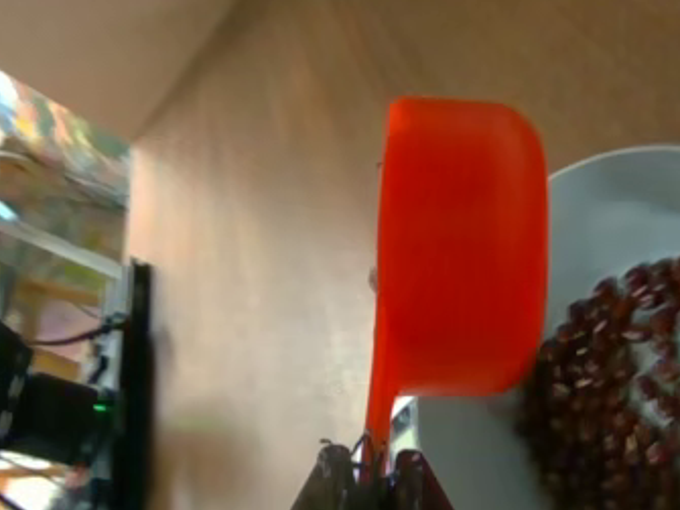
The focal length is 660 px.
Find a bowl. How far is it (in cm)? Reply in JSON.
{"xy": [654, 202], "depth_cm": 18.8}
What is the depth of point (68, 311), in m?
2.32
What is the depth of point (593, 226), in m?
0.20
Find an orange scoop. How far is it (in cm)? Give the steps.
Pixel: (463, 171)
Opposite edges: (453, 395), (471, 101)
Size in pixels = sqrt((471 - 453)**2 + (395 - 101)**2) = 295 px
Physical size ~ 4.9 cm
Depth = focal length * physical size / size in pixels = 660 * 4.9 / 295 = 11.0 cm
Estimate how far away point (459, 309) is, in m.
0.10
